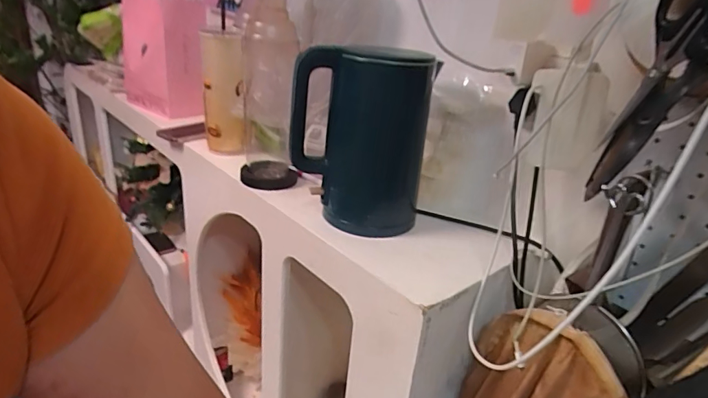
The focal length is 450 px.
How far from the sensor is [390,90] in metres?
0.600

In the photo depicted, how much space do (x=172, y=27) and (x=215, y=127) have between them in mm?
380

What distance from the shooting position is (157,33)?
1112 millimetres

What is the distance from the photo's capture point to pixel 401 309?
0.521 metres

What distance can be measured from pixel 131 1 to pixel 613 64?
45.22 inches

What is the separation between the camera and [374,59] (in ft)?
1.776

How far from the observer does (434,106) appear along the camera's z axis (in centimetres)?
71.5

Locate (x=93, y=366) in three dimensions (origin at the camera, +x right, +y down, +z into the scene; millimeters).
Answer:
(-116, 75, 202)

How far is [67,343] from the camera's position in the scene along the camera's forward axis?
198mm

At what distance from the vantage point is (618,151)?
0.401 metres

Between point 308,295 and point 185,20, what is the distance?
70.0 cm

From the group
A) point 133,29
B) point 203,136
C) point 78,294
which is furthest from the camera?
point 133,29

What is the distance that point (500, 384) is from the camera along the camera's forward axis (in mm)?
560

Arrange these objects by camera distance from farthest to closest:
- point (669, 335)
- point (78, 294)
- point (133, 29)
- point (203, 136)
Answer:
point (133, 29), point (203, 136), point (669, 335), point (78, 294)

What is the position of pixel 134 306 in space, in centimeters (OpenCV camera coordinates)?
(-10.5, 5.1, 21.6)

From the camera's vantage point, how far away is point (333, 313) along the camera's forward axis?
89.8 cm

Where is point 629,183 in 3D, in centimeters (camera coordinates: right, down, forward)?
(26.2, -1.5, 43.2)

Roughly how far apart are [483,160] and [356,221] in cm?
21.5

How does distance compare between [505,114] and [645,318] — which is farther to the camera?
[505,114]

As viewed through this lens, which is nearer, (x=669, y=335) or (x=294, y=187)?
(x=669, y=335)

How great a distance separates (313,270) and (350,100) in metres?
0.250

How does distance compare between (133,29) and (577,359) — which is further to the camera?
(133,29)

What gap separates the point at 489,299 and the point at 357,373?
0.683 feet
